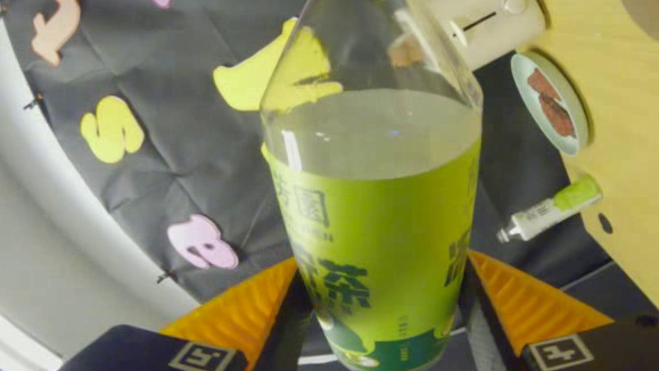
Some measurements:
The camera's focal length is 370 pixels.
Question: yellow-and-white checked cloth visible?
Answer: no

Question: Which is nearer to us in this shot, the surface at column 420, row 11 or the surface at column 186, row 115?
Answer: surface at column 420, row 11

